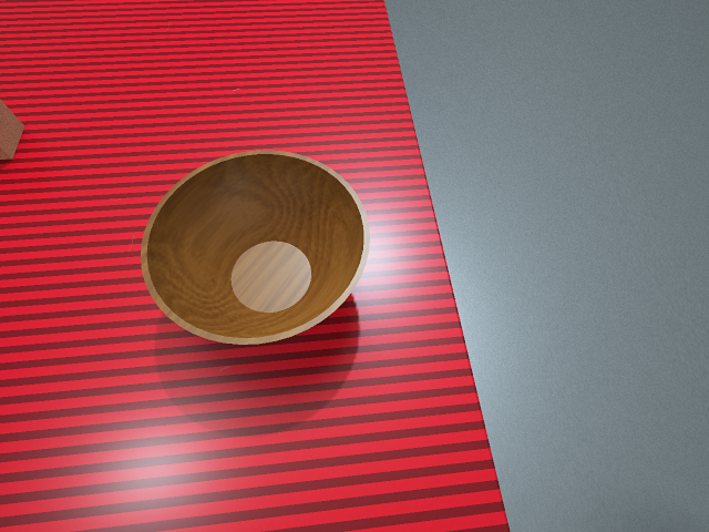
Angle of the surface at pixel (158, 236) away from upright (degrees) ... 20
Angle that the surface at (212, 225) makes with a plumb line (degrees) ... 36
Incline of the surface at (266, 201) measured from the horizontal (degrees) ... 54
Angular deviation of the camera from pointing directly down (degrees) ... 28
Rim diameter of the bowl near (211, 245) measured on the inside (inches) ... 5.0
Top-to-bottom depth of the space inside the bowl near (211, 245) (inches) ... 2.1
